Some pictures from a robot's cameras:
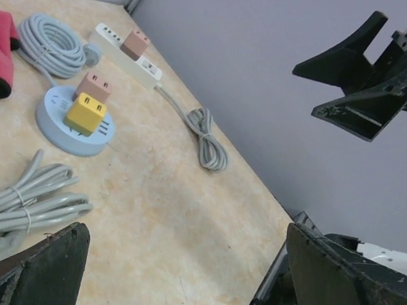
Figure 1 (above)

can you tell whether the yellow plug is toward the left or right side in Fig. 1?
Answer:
left
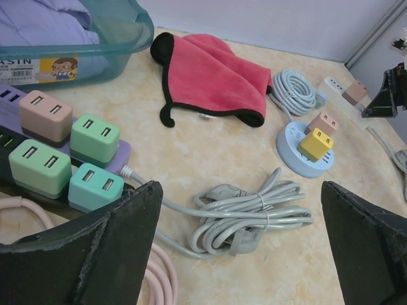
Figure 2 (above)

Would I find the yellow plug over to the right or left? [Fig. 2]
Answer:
right
